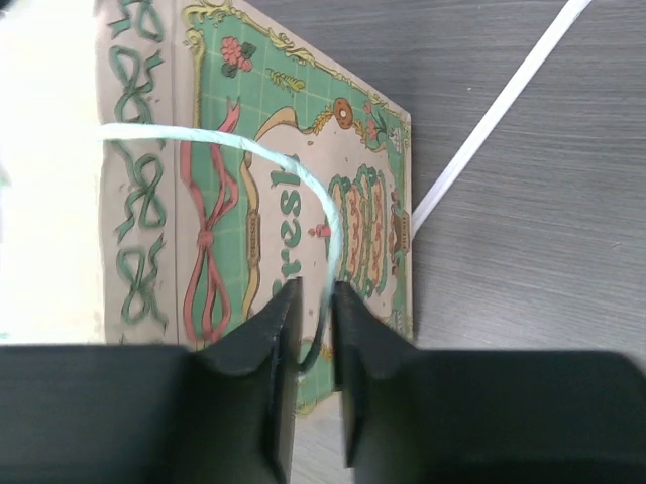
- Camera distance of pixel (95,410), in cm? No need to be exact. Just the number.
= 3
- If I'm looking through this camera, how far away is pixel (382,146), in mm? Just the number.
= 293
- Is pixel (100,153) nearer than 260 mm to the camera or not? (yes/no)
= Yes.
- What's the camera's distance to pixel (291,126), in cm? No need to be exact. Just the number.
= 20
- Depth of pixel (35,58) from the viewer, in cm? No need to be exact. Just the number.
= 14
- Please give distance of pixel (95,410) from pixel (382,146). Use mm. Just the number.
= 282
